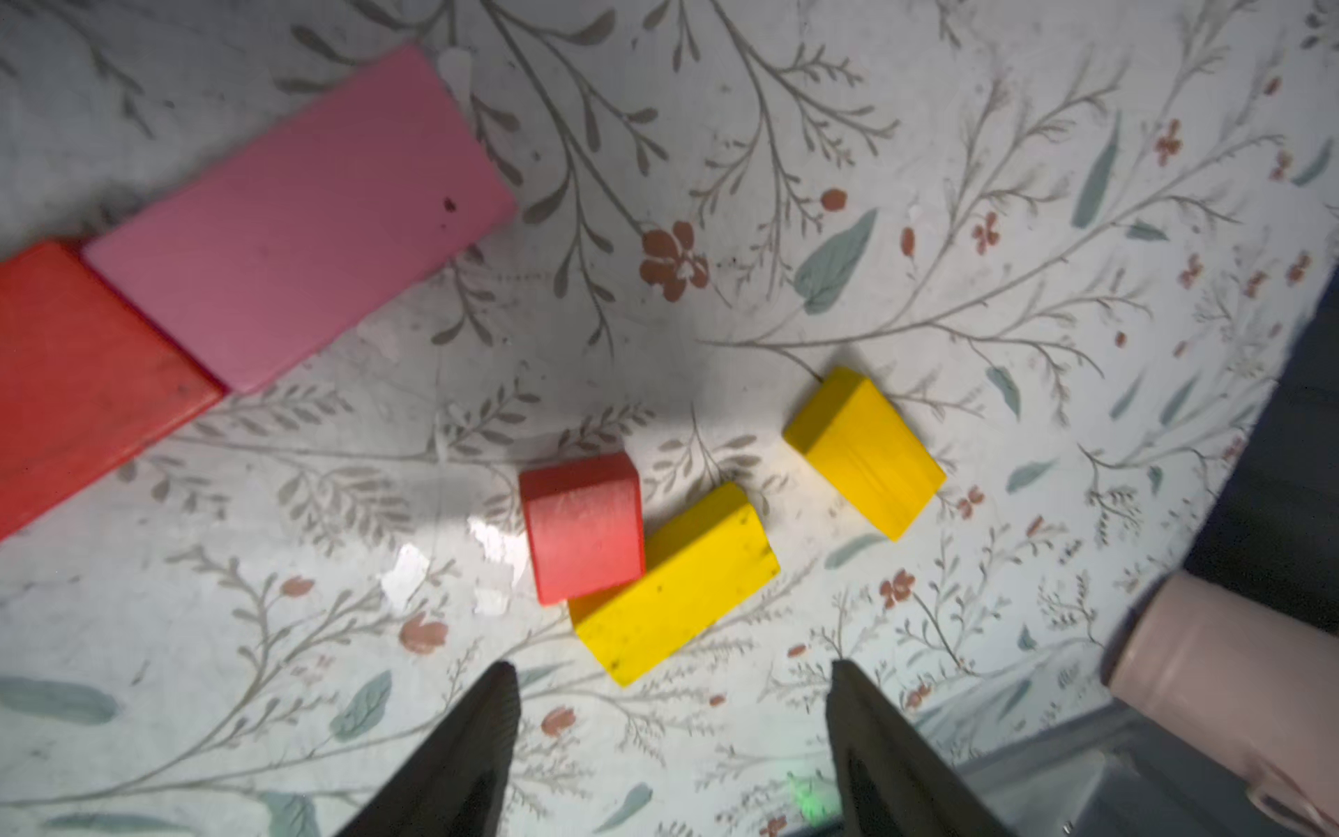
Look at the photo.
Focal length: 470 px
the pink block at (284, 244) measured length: 6.0 centimeters
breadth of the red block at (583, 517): 2.8 centimeters
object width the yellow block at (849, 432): 2.8 centimeters
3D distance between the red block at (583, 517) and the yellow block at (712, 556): 4.2 centimeters
